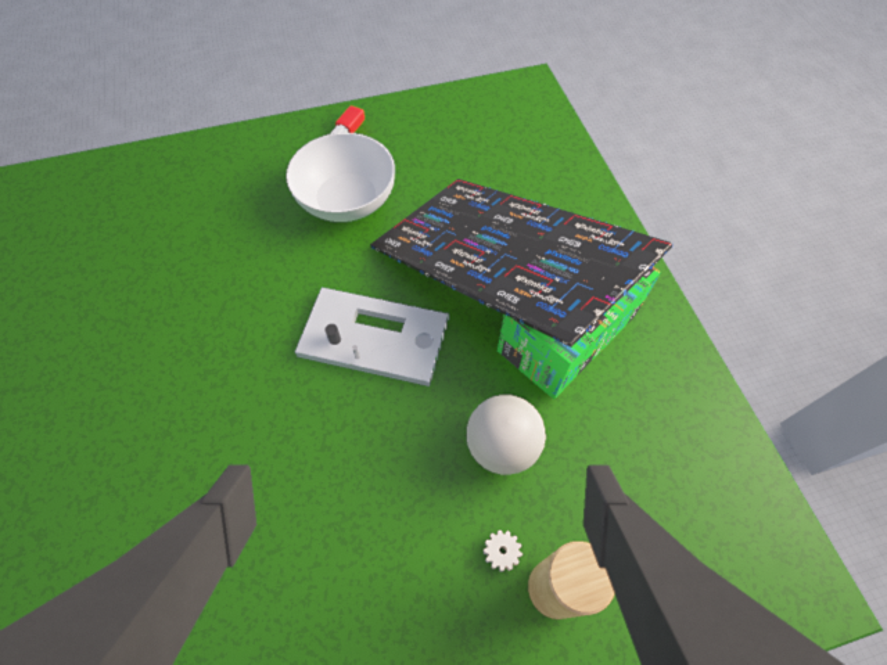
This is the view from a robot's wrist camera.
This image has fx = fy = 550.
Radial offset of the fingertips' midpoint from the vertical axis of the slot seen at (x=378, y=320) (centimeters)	20.8
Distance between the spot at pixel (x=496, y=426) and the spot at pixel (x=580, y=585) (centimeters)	11.2
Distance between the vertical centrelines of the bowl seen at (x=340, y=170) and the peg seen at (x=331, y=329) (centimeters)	16.3
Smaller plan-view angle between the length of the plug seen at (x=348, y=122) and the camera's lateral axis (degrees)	63
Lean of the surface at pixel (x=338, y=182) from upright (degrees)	89
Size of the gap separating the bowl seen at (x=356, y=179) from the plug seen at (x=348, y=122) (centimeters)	3.2
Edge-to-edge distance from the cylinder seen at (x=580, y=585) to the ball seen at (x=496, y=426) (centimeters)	5.8
